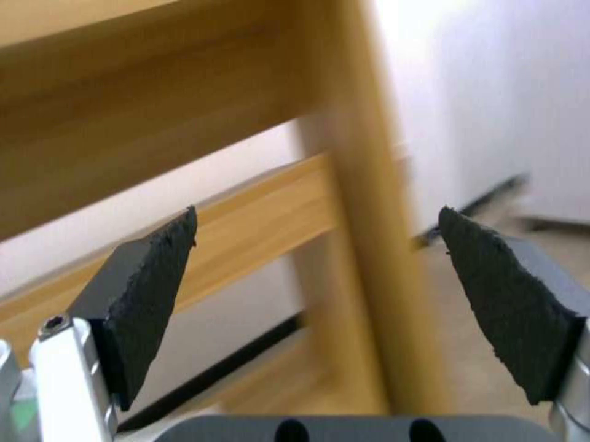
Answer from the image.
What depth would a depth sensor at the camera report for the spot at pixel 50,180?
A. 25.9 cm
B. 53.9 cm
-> B
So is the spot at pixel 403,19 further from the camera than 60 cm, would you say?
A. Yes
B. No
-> A
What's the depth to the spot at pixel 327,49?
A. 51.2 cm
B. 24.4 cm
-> A
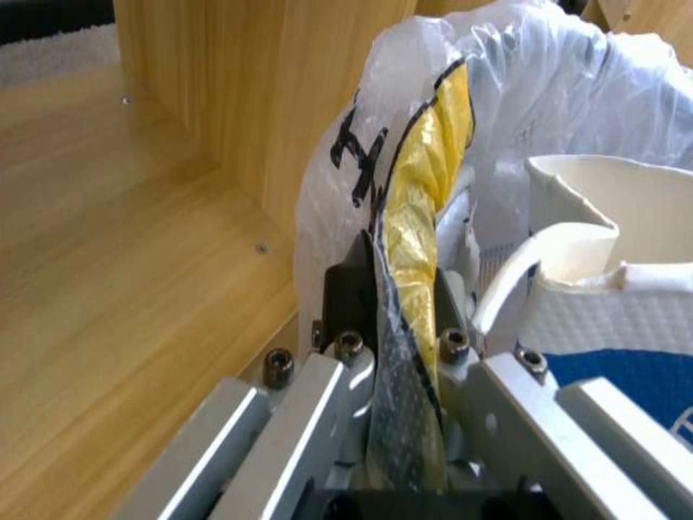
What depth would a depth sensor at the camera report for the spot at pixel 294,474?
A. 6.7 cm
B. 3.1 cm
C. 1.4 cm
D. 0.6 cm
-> A
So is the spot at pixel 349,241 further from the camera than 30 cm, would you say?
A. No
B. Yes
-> A
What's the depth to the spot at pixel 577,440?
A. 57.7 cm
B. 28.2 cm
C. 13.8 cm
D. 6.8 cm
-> D
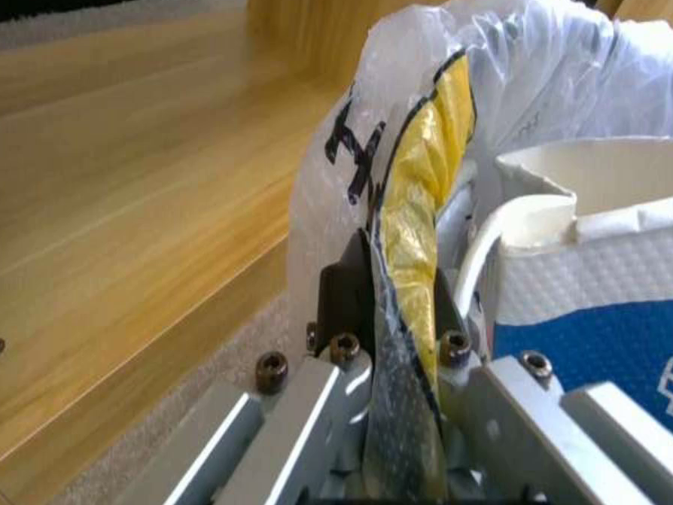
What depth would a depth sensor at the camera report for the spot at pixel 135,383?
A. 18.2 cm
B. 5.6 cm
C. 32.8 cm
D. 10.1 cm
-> C
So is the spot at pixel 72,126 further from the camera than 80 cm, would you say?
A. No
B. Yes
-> A
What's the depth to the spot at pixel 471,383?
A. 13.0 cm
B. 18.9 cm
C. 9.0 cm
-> C
